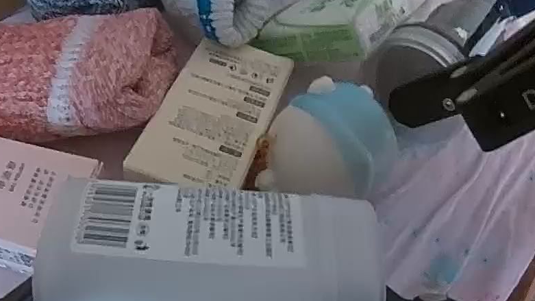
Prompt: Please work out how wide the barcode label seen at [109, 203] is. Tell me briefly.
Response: Best guess: 1.3 centimeters.

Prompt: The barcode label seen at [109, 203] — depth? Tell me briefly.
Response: Roughly 11.9 centimeters from the viewpoint.

